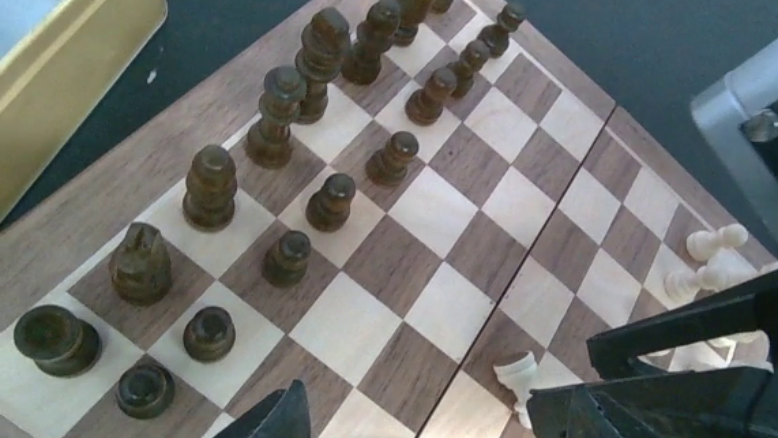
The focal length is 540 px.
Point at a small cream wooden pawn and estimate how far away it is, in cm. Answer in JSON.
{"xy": [519, 373], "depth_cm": 20.2}
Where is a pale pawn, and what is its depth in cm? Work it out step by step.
Location: (703, 243)
Endpoints: (688, 252), (744, 227)
Span in pixels = √((744 - 688)² + (252 - 227)²) = 61 px
Actual span ≈ 2.9 cm
Depth = focal length × actual span / span in pixels = 540 × 2.9 / 61 = 25.7 cm
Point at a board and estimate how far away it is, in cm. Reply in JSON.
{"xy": [532, 231], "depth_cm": 24.0}
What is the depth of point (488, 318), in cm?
21.6
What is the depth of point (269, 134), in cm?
18.5
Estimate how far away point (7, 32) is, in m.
0.201
